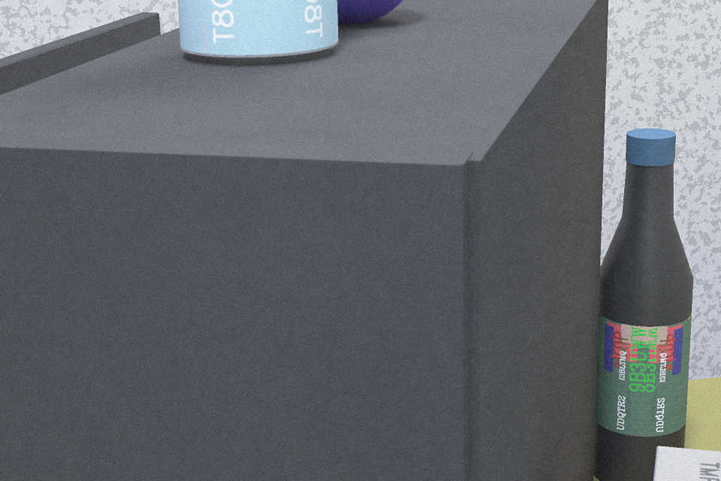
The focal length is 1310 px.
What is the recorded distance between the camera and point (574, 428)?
2.324 feet

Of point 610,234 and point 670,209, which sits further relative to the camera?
point 610,234

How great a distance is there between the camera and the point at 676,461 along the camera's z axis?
1.861 feet

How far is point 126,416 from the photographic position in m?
0.413

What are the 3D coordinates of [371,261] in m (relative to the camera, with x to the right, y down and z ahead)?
(0.003, 0.006, 0.375)

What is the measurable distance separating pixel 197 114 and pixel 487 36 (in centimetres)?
19.1

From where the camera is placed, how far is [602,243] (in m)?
1.222

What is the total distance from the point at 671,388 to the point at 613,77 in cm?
42.2

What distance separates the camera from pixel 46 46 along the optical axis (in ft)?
2.320

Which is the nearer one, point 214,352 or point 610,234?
point 214,352

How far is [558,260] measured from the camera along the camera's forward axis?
0.580m

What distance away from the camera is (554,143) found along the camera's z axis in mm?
542

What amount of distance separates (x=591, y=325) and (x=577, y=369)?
0.258 feet

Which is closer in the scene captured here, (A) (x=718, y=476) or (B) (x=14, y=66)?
(A) (x=718, y=476)

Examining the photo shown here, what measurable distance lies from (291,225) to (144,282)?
5.2 centimetres

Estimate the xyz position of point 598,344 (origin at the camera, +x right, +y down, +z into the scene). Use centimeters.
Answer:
(15.3, 6.7, 84.6)

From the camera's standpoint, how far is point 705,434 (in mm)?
929

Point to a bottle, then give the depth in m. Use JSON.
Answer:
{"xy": [643, 319], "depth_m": 0.815}
